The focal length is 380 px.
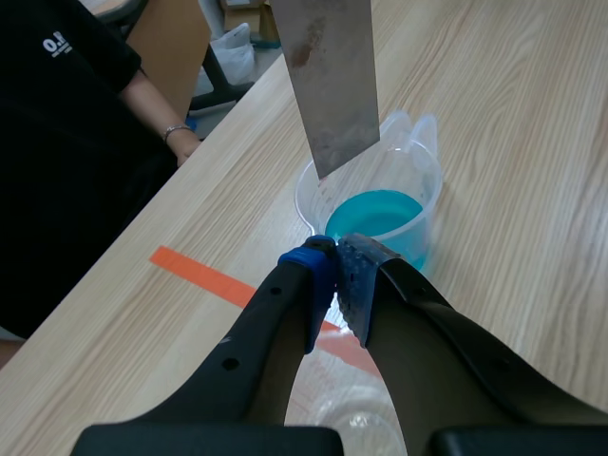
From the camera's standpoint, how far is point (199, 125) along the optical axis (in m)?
1.891

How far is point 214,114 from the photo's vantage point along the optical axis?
191.5 centimetres

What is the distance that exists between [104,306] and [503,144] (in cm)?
40.1

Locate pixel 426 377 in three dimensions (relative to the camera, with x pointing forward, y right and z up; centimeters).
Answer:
(8.1, 2.6, -3.1)

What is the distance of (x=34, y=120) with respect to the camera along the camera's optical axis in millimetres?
485

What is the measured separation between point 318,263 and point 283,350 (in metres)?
0.030

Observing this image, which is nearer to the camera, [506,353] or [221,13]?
[506,353]

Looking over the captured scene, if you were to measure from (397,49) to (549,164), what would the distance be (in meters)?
0.256

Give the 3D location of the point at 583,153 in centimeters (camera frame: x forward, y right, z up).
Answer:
(30.8, 23.1, 6.9)

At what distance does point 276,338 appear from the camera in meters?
0.076

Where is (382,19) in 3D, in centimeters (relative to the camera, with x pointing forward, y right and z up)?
(52.7, 10.8, 30.8)

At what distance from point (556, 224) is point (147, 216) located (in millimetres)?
391

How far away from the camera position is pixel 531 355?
0.232m

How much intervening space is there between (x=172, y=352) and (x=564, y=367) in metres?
0.279

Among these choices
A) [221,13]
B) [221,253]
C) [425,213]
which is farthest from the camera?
[221,13]

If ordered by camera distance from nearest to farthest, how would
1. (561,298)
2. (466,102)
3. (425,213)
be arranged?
1. (425,213)
2. (561,298)
3. (466,102)

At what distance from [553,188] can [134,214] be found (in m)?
0.541

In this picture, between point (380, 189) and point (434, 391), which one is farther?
point (380, 189)

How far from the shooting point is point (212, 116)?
191.4cm

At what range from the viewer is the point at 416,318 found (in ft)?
0.269

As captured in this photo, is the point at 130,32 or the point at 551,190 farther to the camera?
the point at 130,32

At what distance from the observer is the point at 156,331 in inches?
12.72

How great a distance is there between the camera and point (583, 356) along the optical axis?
0.735 feet
